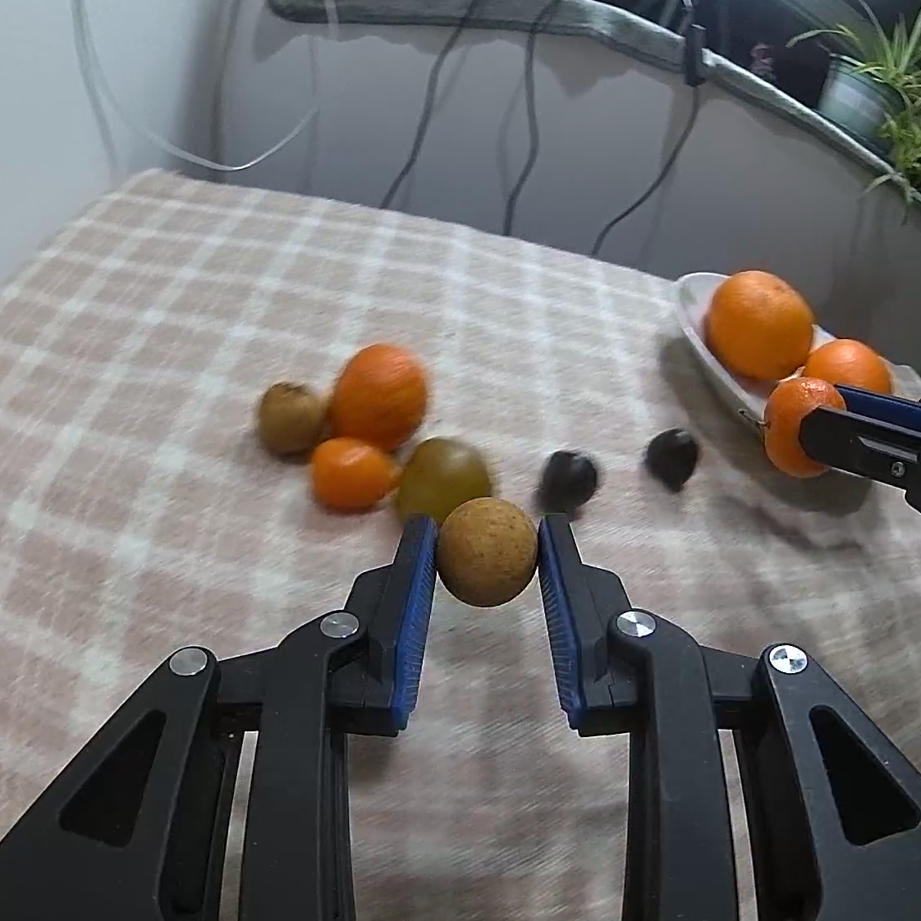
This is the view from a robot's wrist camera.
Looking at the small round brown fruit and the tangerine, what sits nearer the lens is the small round brown fruit.
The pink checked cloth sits 19.0 cm from the camera.
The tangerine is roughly 2.9 cm across.
